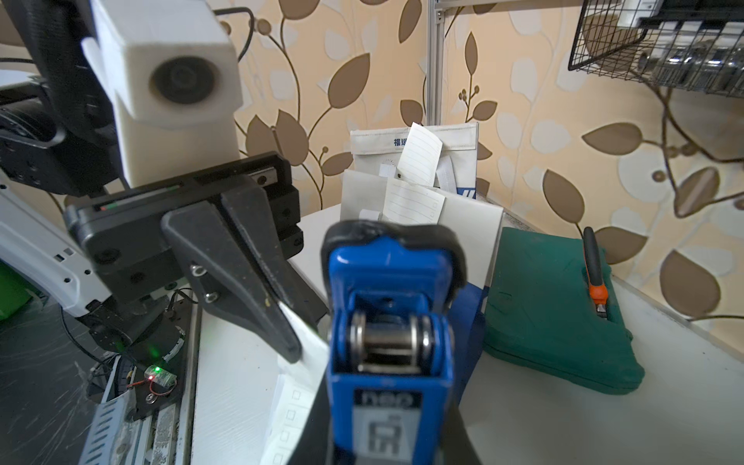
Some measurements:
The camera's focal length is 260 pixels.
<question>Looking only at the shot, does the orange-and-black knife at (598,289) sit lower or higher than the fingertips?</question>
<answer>higher</answer>
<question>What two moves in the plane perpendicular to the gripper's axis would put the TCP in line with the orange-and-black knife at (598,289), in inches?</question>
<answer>12.7 right, then 6.4 down</answer>
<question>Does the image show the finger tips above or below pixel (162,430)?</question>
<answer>above</answer>
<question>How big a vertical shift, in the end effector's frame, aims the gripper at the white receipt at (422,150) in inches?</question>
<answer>0.5 up</answer>
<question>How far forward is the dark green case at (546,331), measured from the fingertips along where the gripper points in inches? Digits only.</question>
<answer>8.0</answer>
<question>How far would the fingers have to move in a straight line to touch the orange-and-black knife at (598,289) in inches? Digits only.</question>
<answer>17.2</answer>
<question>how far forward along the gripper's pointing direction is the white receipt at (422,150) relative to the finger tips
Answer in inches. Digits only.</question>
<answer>12.7</answer>
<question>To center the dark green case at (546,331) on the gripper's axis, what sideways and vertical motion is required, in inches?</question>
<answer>9.1 right, then 7.7 down</answer>
